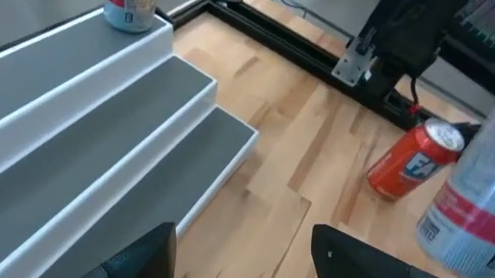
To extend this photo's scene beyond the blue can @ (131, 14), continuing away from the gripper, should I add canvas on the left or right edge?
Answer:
left
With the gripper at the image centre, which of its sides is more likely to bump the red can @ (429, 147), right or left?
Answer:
right
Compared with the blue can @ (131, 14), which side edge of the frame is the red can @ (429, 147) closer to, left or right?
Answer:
right
